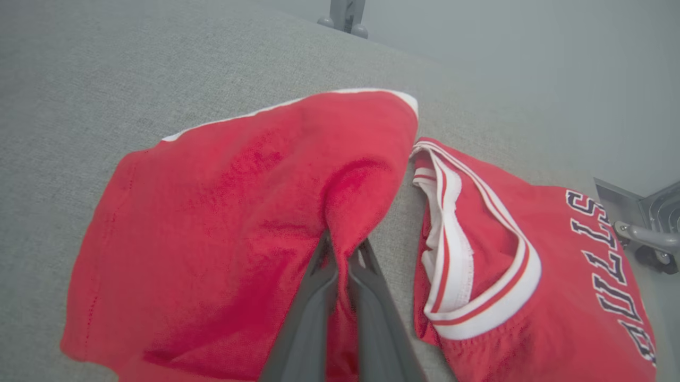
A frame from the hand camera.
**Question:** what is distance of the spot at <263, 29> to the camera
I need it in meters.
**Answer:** 0.300 m.

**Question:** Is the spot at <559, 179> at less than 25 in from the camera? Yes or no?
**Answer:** Yes.

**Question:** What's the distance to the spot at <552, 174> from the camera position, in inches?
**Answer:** 10.3 in.

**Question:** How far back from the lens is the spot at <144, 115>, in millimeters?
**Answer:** 202 mm.

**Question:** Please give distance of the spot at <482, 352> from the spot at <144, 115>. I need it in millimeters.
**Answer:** 277 mm.

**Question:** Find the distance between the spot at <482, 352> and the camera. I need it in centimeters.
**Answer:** 13.1 cm.

